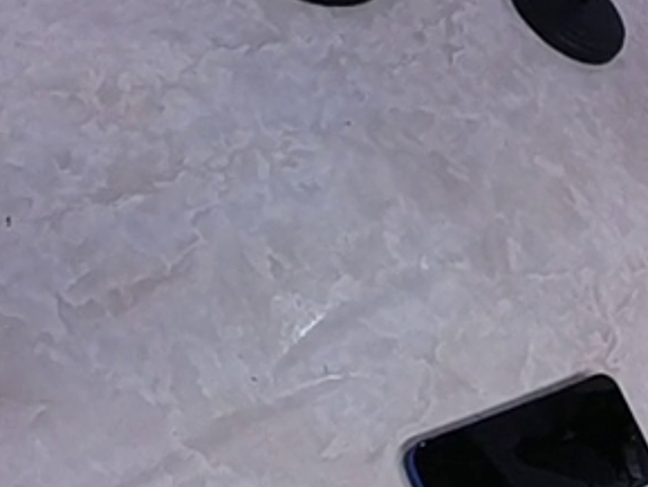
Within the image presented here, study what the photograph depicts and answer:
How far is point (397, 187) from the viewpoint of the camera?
1.507 feet

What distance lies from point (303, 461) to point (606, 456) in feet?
0.570

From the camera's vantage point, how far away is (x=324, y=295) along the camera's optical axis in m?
0.402

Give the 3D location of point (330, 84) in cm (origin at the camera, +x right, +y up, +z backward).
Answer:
(0.3, 9.7, -48.0)

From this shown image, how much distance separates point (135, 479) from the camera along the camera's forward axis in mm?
321

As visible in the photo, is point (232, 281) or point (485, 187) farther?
point (485, 187)

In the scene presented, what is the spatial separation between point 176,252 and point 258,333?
0.056 m

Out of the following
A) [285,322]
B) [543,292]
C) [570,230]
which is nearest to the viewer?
[285,322]

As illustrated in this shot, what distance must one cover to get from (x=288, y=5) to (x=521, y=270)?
226 millimetres

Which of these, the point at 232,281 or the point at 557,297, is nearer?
the point at 232,281

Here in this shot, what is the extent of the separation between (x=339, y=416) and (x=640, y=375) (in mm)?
205

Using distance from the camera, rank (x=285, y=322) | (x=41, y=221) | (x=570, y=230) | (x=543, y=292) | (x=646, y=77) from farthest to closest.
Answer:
1. (x=646, y=77)
2. (x=570, y=230)
3. (x=543, y=292)
4. (x=285, y=322)
5. (x=41, y=221)

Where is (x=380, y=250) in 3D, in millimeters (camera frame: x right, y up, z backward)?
(30, -4, -431)

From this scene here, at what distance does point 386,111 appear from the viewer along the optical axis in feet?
1.600

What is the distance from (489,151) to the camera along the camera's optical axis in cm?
50.5

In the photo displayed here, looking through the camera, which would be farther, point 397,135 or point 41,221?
point 397,135

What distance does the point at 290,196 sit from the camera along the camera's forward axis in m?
0.426

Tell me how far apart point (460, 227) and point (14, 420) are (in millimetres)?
272

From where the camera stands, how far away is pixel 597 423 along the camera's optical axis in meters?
0.417

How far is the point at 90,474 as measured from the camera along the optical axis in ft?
1.032

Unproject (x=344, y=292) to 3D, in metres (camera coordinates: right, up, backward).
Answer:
(0.010, -0.025, -0.408)

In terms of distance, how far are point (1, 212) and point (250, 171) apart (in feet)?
0.442

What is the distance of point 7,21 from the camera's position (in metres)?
0.411
